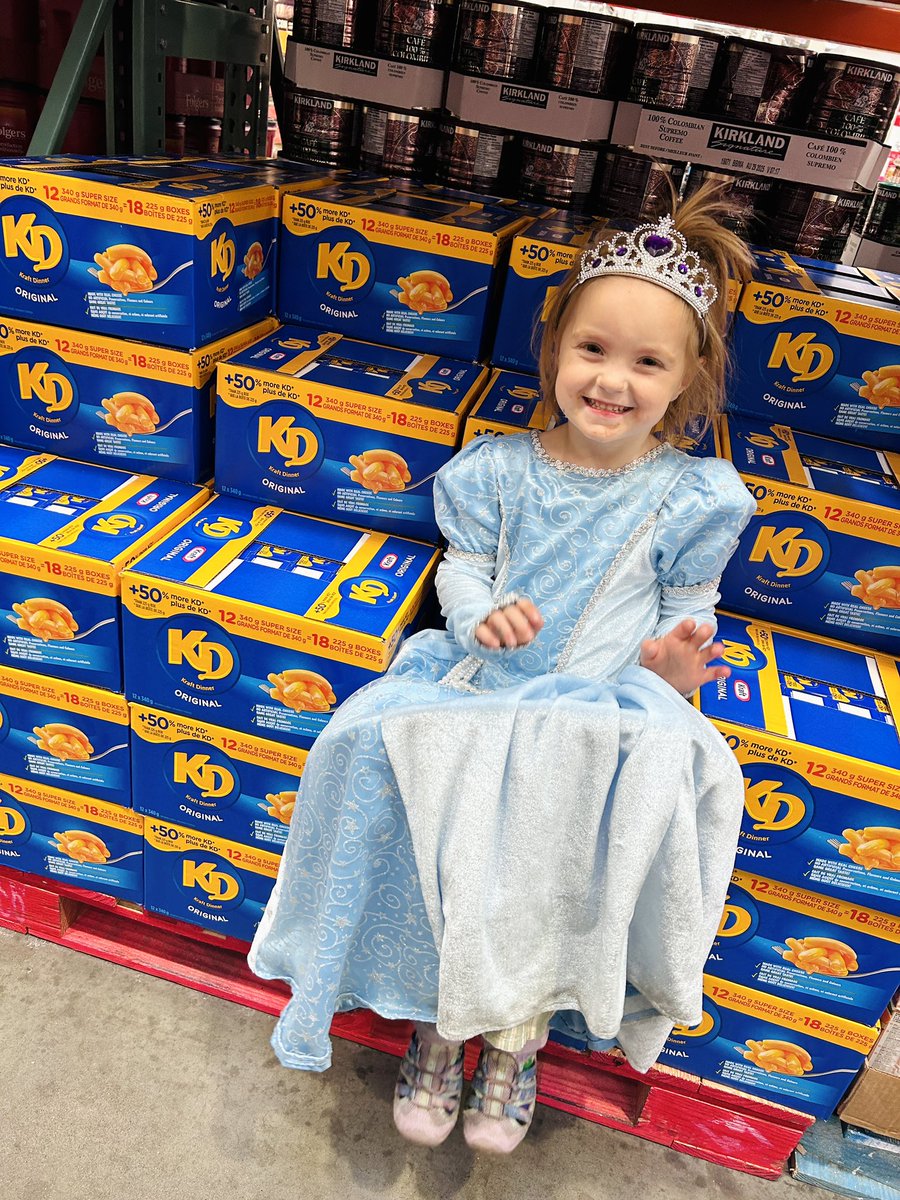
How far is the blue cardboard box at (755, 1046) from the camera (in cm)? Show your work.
Opposite edges: (675, 1027), (850, 1085)
Physical span ≈ 26.2 cm
Span in the image = √((850 − 675)² + (1085 − 1027)²) = 184 px
Focal length ≈ 900 px
Depth = focal length × physical span / span in the image = 900 × 26.2 / 184 = 128.2 cm
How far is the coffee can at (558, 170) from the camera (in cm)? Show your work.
Opposite edges: (519, 168), (595, 180)
Physical span ≈ 14.6 cm
Span in the image = √((595 − 519)² + (180 − 168)²) = 77 px
Depth = focal length × physical span / span in the image = 900 × 14.6 / 77 = 170.6 cm
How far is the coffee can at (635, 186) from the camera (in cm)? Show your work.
Opposite edges: (599, 186), (681, 186)
Physical span ≈ 15.1 cm
Span in the image = 681 − 599 = 82 px
Depth = focal length × physical span / span in the image = 900 × 15.1 / 82 = 165.7 cm
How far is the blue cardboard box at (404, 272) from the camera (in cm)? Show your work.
Opposite edges: (279, 236), (499, 283)
Physical span ≈ 34.6 cm
Span in the image = √((499 − 279)² + (283 − 236)²) = 225 px
Depth = focal length × physical span / span in the image = 900 × 34.6 / 225 = 138.4 cm
